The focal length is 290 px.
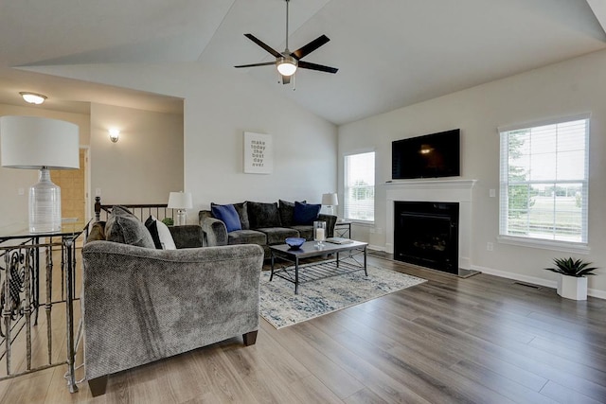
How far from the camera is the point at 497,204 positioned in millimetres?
4031

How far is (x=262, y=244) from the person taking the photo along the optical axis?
4.51 meters

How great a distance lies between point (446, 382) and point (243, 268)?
57.9 inches

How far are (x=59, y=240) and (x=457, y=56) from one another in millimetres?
6684

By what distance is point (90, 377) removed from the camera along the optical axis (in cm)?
162

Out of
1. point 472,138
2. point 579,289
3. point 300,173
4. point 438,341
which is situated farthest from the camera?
point 300,173

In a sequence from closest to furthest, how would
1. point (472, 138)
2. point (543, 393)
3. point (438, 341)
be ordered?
point (543, 393) → point (438, 341) → point (472, 138)

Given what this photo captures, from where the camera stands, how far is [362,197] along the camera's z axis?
620 cm

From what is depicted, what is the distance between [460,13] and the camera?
3.10 meters

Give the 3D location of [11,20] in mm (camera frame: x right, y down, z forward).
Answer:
(-2653, -1657, 2641)

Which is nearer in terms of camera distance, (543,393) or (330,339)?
(543,393)

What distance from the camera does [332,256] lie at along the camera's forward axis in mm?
5070

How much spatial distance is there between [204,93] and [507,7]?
428 cm

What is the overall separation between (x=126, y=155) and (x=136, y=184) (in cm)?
53

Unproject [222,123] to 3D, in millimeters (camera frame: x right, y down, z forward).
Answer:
(-1436, -1410, 5199)

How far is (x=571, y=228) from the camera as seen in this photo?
341 cm

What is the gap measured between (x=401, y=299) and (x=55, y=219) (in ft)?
10.2

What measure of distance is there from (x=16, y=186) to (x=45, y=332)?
4.06 metres

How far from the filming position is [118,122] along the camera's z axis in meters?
5.15

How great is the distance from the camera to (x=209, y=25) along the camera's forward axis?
3695 millimetres

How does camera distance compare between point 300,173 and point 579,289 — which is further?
point 300,173

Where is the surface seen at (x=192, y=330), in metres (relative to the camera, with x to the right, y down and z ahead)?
(-0.73, 0.85, 1.91)

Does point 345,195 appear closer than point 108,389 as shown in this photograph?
No
